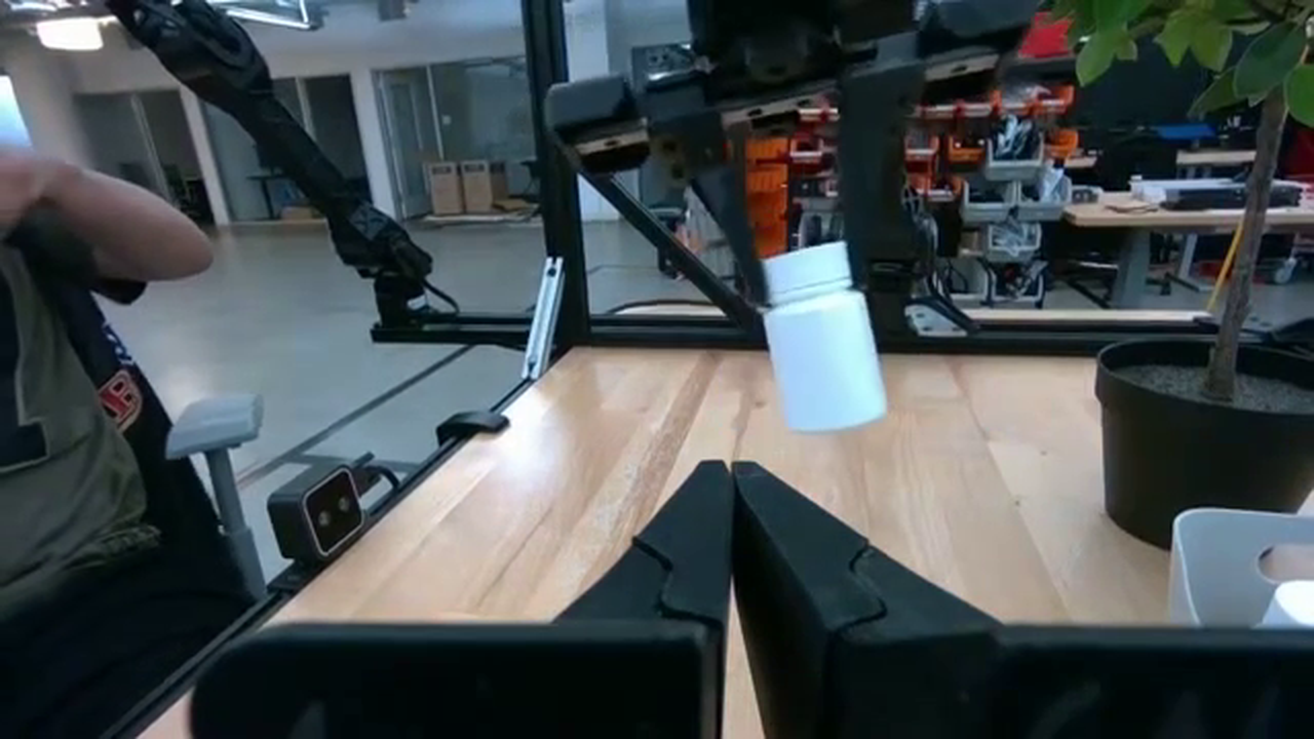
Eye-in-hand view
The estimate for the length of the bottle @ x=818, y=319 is 67 mm.
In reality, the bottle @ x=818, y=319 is 38 mm wide.
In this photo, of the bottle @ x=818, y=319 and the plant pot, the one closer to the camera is the bottle.
